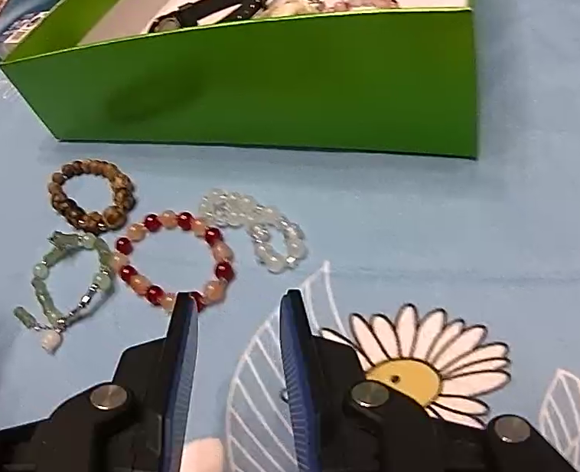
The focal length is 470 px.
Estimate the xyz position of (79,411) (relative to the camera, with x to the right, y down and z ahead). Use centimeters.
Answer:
(-3.5, 3.1, 7.2)

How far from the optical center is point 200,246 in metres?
0.21

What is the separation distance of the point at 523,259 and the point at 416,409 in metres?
0.11

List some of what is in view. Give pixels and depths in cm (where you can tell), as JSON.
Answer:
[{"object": "open box", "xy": [264, 86], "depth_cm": 19.6}, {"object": "pale pink beaded strand", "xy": [360, 0]}]

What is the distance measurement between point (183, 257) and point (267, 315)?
53 mm

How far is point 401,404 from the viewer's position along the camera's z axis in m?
0.08

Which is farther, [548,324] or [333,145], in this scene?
[333,145]

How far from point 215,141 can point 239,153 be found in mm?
16

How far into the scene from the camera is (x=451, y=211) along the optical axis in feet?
0.60

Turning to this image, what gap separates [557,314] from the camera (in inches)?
5.77

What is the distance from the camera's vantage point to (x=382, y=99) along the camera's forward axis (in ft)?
0.59

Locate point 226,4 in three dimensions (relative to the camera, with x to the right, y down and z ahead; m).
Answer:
(-0.044, -0.171, 0.317)

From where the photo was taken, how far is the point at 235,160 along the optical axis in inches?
9.27

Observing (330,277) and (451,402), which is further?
(330,277)

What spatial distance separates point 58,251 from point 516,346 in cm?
22.1

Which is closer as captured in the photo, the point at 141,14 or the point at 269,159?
the point at 269,159

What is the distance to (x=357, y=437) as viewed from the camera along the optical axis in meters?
0.08

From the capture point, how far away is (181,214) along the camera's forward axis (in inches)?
8.52
